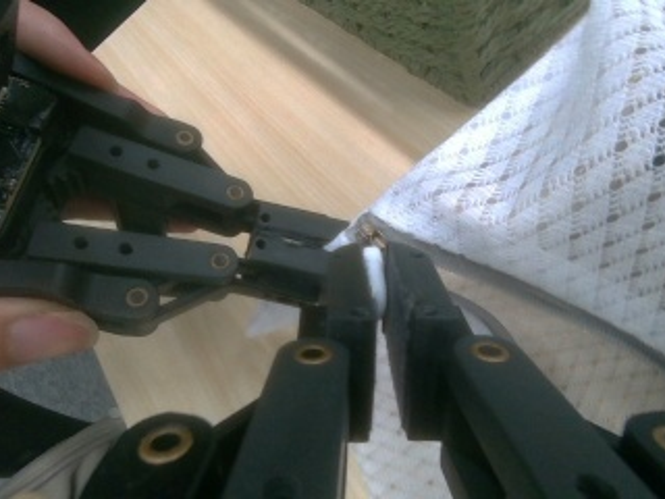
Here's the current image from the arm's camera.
Prompt: What distance is pixel (451, 57) from the camera at?
(A) 4.2 centimetres
(B) 18.8 centimetres
(C) 8.9 centimetres
Response: B

Prompt: What distance is pixel (460, 335) from the camera at?
(A) 15.0 centimetres
(B) 7.3 centimetres
Response: B

Prompt: What distance is pixel (231, 148) from the camera at?
(A) 51.7 centimetres
(B) 25.3 centimetres
(C) 6.1 centimetres
(D) 12.4 centimetres
Response: B

